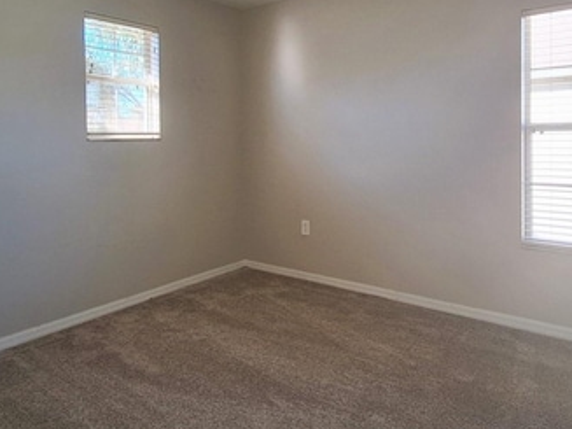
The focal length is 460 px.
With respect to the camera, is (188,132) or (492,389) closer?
(492,389)

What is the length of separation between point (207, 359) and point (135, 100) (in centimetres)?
196

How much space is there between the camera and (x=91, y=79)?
3.19m

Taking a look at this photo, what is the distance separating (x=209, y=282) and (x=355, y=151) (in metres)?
1.70

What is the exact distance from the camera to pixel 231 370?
105 inches

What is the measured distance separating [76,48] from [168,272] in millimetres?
1870

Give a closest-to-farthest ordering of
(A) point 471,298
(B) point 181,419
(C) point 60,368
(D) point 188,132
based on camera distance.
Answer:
(B) point 181,419 → (C) point 60,368 → (A) point 471,298 → (D) point 188,132

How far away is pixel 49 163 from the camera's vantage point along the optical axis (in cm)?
304

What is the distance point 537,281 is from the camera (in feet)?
9.67

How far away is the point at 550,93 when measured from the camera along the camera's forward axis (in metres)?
2.72

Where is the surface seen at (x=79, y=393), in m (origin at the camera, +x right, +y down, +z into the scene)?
(-1.00, 0.84, 2.48)

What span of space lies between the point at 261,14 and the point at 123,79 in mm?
1458

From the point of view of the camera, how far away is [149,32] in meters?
3.47

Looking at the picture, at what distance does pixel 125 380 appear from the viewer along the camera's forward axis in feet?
8.50

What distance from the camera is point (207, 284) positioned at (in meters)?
4.09

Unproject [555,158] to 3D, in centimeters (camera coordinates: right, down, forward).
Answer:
(170, -36, 278)

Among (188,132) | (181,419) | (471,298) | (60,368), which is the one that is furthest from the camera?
(188,132)

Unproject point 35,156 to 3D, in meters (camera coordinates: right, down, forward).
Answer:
(-1.58, -0.39, 2.96)

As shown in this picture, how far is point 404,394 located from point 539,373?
0.76m

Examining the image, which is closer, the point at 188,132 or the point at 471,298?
the point at 471,298

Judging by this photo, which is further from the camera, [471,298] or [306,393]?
[471,298]

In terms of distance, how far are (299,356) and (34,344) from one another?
1628 mm

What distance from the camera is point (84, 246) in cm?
332
